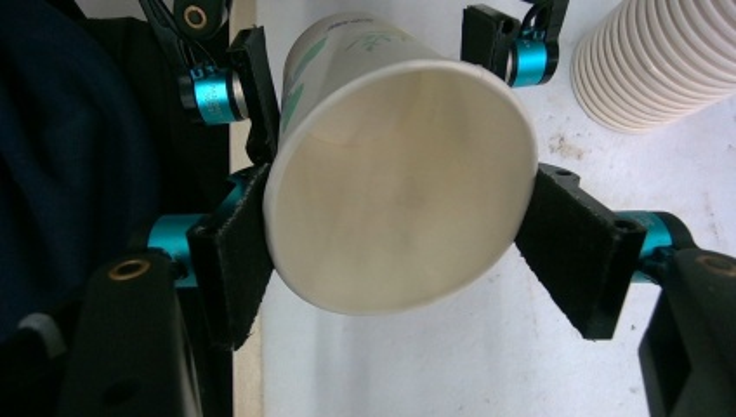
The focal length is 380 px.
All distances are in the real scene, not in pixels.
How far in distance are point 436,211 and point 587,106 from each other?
0.163 m

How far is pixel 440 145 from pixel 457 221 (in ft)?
0.094

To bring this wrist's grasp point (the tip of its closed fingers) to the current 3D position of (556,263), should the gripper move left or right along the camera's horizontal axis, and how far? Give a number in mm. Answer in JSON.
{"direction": "right", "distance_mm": 35}

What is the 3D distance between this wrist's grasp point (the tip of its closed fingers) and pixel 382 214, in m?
0.015

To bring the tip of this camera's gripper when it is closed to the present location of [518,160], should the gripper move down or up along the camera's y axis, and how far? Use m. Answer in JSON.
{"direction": "up", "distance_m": 0.018}

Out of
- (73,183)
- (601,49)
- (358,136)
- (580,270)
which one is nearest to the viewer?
(580,270)

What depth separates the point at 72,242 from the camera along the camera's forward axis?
226mm

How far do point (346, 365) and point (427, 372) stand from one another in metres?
0.042

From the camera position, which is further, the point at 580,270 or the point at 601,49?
the point at 601,49

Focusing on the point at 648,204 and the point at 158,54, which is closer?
the point at 648,204

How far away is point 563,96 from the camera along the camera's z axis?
0.227 meters

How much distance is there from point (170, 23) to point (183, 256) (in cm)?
6.1

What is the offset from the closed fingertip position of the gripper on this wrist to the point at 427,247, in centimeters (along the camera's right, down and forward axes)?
(0.9, 0.6, 0.2)

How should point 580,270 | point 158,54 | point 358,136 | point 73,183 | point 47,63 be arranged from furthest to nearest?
point 158,54 → point 47,63 → point 73,183 → point 358,136 → point 580,270

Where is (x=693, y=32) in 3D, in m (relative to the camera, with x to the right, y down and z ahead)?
(0.138, -0.075, 0.160)

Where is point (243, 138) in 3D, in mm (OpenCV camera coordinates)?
(-67, -38, 205)

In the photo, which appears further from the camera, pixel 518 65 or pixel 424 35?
pixel 424 35

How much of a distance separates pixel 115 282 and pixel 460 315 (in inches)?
6.61

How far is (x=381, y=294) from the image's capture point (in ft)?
0.339

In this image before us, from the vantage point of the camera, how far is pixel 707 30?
0.155 metres

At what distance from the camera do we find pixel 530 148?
0.087 m

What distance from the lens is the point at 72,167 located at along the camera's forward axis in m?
0.239

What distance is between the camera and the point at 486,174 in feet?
0.339

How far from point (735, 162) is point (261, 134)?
28.2 cm

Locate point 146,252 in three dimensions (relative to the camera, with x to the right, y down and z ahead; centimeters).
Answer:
(-4.3, 0.9, 7.3)

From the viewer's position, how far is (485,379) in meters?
0.193

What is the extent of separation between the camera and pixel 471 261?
10.6cm
